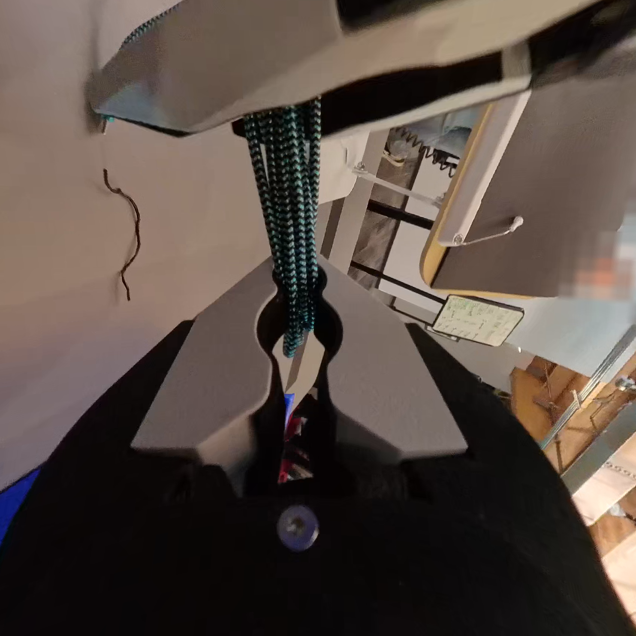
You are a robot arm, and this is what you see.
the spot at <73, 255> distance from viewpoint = 18.1 cm
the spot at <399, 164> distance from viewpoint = 337.1 cm
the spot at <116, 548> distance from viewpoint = 4.9 cm
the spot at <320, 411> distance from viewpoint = 296.4 cm
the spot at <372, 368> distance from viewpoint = 8.2 cm
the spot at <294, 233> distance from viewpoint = 10.4 cm
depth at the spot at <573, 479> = 352.1 cm
